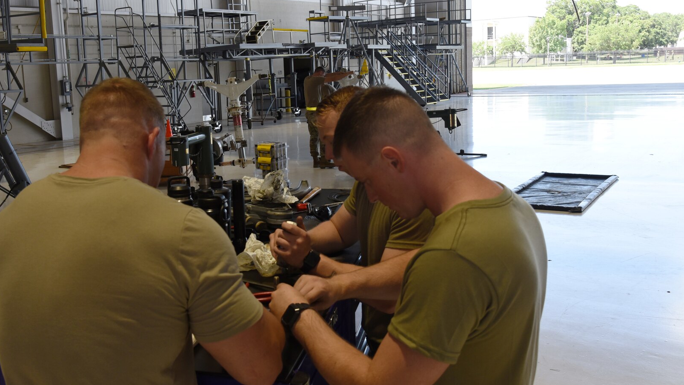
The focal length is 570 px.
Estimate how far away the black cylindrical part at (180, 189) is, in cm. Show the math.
Edges: (182, 175), (182, 203)
Real size ~ 11.1 cm
Apparent size = 203 - 175 = 28 px
Depth = focal length * real size / apparent size = 570 * 11.1 / 28 = 226.0 cm
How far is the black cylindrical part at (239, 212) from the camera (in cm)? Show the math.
Edges: (238, 179), (239, 253)
Real size ~ 30.2 cm
Apparent size = sqrt((239 - 238)**2 + (253 - 179)**2) = 74 px
Depth = focal length * real size / apparent size = 570 * 30.2 / 74 = 232.6 cm
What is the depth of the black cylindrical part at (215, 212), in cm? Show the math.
Edges: (197, 189), (228, 235)
Real size ~ 21.0 cm
Apparent size = sqrt((228 - 197)**2 + (235 - 189)**2) = 55 px
Depth = focal length * real size / apparent size = 570 * 21.0 / 55 = 217.6 cm
